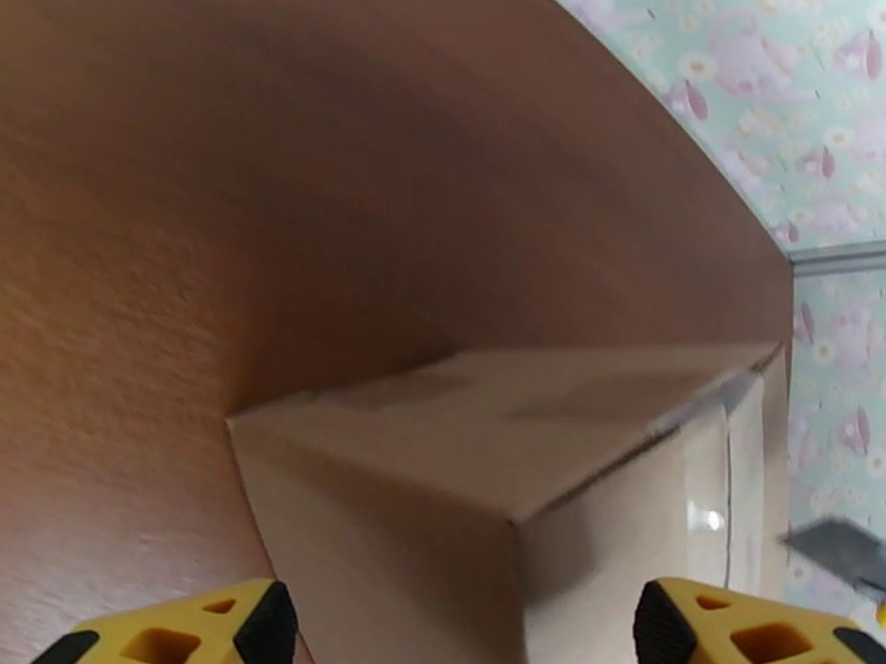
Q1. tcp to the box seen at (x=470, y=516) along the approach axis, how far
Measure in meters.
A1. 0.012 m

